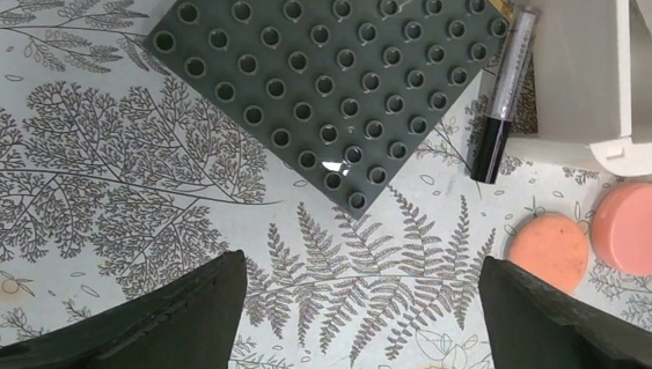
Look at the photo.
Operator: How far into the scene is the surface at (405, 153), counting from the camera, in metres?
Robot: 0.245
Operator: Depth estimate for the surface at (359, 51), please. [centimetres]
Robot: 23.9
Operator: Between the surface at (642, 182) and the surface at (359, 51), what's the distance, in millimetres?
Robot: 185
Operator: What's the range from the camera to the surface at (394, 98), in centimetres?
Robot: 24.4
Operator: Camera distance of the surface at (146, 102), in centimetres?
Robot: 23.6
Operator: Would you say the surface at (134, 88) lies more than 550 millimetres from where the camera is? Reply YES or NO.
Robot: NO
